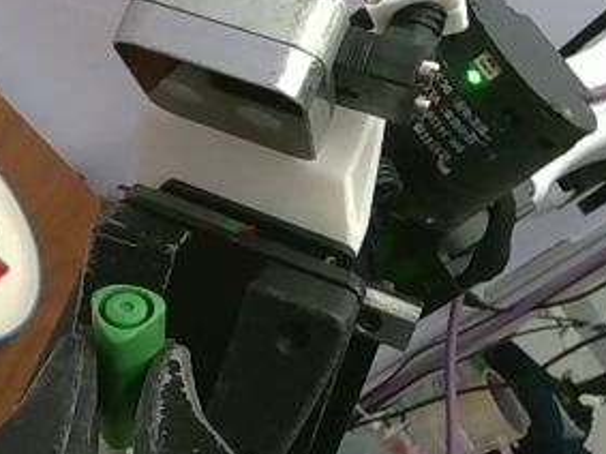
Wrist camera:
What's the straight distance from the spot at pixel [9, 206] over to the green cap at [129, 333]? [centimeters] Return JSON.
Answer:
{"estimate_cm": 52}
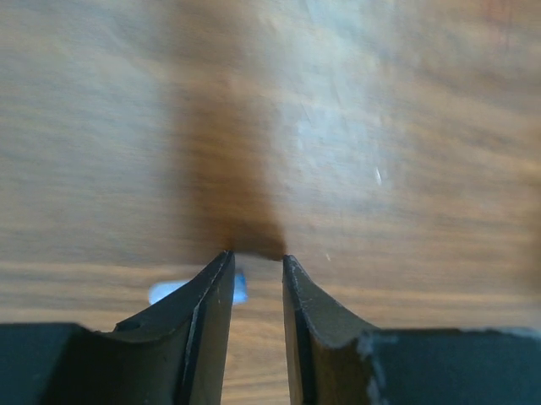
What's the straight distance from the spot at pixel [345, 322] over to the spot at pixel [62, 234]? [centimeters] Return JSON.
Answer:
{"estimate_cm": 12}
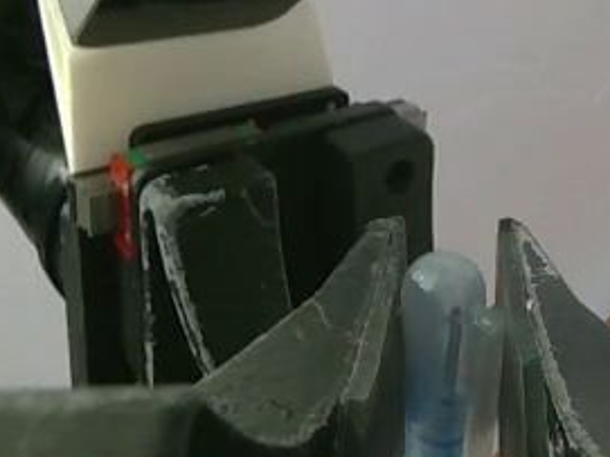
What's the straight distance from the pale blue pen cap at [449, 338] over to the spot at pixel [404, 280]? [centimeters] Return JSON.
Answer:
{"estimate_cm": 1}
